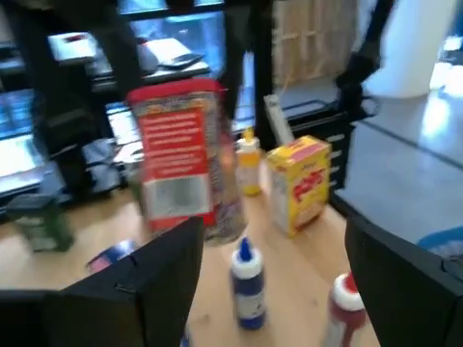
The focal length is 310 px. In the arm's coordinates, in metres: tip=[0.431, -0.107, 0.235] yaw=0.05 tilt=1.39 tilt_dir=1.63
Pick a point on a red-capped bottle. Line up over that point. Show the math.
Red-capped bottle: pixel (345, 305)
Where the gripper would land: below the picture
Error right in the picture ≈ 0.063 m
Error up in the picture ≈ 0.082 m
Picture right, in the arm's axes = (cos(yaw), sin(yaw)) = (cos(0.05), sin(0.05)) = (0.999, 0.050)
Picture up, in the arm's axes = (-sin(yaw), cos(yaw)) = (-0.050, 0.999)
Move = error right × picture right + error up × picture up = 0.063 × (0.999, 0.050) + 0.082 × (-0.050, 0.999) = (0.059, 0.085) m
Target = tip + move = (0.431, -0.107) + (0.059, 0.085) = (0.490, -0.022) m
Distance to move = √(0.059² + 0.085²) = 0.103 m
Lined up to begin with (within 0.02 m)? 0.103 ≥ 0.02, so no
